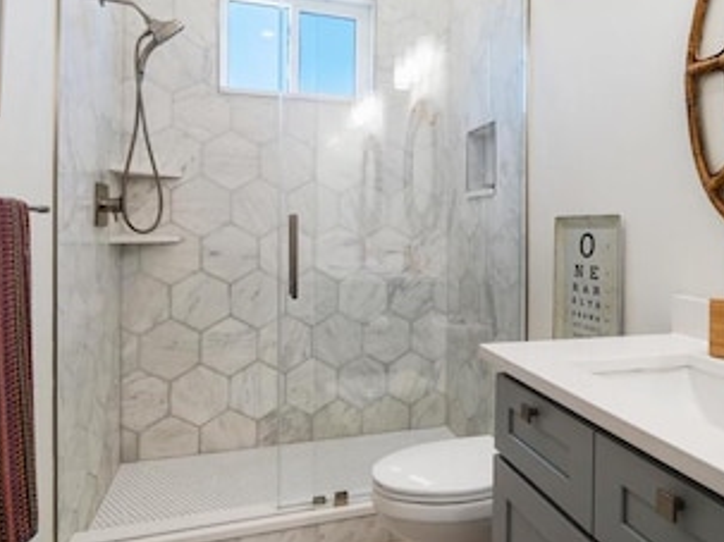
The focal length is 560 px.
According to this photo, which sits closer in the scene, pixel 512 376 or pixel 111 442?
pixel 512 376

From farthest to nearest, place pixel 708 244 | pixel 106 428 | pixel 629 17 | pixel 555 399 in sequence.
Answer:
pixel 106 428, pixel 629 17, pixel 708 244, pixel 555 399

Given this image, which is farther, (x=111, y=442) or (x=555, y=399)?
(x=111, y=442)

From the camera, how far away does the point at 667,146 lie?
1287mm

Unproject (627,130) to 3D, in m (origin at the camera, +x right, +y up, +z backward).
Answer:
(0.75, 0.40, -1.45)

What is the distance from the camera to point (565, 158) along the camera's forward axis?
1.78 m

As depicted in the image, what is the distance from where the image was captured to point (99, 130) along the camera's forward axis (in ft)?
7.18

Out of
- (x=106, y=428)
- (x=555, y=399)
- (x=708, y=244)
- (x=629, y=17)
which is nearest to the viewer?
(x=555, y=399)

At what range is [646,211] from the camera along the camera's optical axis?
54.4 inches

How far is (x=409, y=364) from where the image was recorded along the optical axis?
239 cm

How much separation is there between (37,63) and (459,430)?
1.97 meters

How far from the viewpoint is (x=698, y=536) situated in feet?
2.09

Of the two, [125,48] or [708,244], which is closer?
[708,244]

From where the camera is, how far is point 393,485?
1.52 metres

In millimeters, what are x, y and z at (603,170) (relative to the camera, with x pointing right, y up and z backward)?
(733, 306, -1569)

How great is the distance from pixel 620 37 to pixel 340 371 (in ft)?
5.08

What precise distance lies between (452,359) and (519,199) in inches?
30.5

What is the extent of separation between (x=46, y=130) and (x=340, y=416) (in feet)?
4.63

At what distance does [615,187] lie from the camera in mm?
1519

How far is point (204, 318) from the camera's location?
2635 mm

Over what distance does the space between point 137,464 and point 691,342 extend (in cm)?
228

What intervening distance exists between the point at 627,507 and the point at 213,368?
7.02 ft

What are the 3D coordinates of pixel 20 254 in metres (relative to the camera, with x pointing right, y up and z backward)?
(-0.67, 0.05, -1.23)
